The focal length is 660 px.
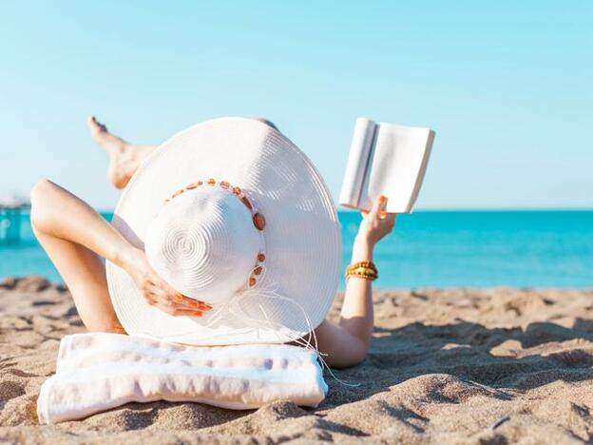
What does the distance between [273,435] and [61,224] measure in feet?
4.33

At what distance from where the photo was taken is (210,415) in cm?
203

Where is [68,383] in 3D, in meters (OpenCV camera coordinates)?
(-0.71, 0.51, 2.07)

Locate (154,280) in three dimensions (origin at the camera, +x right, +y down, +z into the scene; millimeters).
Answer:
(-495, 200, 2301)

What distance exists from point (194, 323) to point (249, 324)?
0.67ft

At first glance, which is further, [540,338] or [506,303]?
[506,303]

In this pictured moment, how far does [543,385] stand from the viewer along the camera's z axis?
238cm

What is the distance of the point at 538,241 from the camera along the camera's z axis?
33438 mm

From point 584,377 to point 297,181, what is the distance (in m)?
1.30

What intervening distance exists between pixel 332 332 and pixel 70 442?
129 centimetres

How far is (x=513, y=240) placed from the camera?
34406mm

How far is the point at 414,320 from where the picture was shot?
14.3 ft

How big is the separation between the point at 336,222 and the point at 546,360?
1.19 meters

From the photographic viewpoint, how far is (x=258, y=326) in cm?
240

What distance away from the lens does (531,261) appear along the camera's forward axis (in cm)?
2277

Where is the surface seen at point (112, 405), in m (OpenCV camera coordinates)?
(-0.57, 0.57, 2.04)

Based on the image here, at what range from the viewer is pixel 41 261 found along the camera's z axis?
2225 centimetres

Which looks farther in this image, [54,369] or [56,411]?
[54,369]

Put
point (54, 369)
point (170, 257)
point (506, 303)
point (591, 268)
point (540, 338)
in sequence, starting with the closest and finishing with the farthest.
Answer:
point (170, 257) → point (54, 369) → point (540, 338) → point (506, 303) → point (591, 268)

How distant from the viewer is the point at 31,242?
3272 cm

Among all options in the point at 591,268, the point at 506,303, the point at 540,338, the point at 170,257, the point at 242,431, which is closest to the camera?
the point at 242,431

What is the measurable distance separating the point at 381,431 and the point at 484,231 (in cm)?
4314
